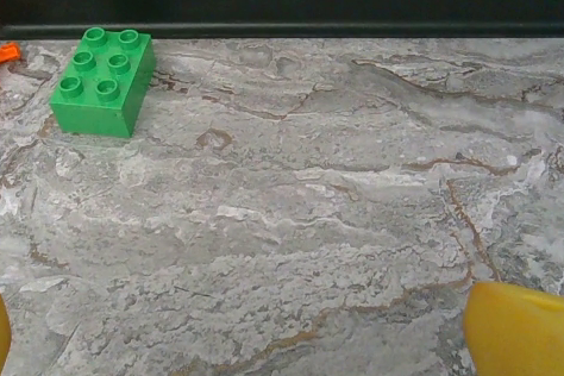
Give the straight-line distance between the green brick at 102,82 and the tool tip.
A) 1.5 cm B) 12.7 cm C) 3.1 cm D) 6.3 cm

B) 12.7 cm

